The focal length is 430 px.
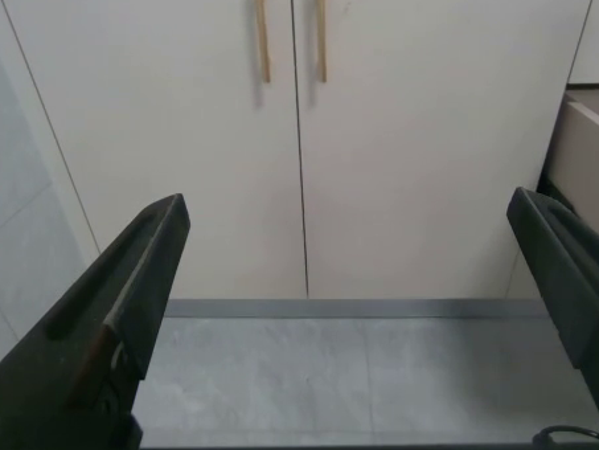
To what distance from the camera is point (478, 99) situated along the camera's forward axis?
660 mm

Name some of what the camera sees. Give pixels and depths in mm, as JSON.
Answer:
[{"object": "cabinet doors", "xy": [427, 114], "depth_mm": 679}]

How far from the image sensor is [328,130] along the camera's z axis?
27.65 inches

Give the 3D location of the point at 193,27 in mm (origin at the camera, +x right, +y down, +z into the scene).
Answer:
(-151, -283, 620)

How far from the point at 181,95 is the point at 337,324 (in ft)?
1.969

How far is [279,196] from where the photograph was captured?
2.562ft

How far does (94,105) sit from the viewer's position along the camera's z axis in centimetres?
68.9

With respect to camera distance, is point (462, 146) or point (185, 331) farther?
point (185, 331)

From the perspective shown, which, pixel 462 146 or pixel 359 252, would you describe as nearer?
pixel 462 146

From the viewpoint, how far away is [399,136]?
0.703 m

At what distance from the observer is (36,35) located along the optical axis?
2.073 feet

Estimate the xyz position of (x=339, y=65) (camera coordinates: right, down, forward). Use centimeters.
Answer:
(6.0, -23.9, 64.3)

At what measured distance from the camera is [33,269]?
72.5 centimetres

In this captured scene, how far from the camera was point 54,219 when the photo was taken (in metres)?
0.775

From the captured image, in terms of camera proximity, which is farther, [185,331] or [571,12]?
[185,331]

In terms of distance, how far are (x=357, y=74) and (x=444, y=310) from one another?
0.597 metres

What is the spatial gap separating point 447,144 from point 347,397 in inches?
20.65

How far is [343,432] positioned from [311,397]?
0.094 metres
